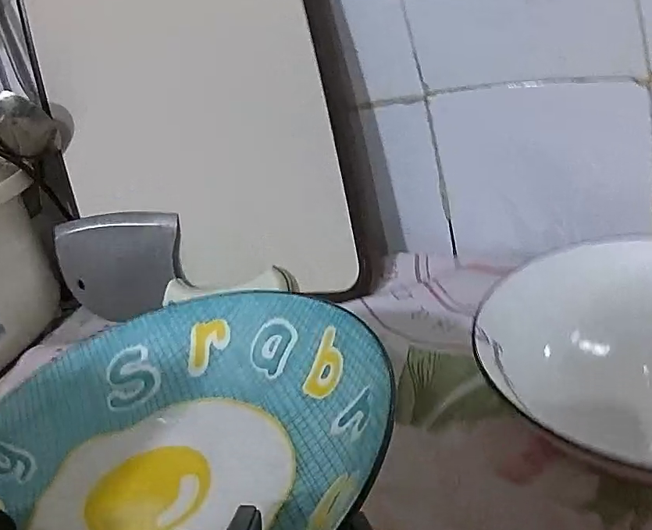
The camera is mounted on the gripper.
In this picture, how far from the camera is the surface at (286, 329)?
approximately 22.4 cm
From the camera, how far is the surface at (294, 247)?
approximately 42.5 cm
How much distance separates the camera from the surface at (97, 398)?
approximately 23.8 cm
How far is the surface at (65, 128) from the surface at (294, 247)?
approximately 24.8 cm
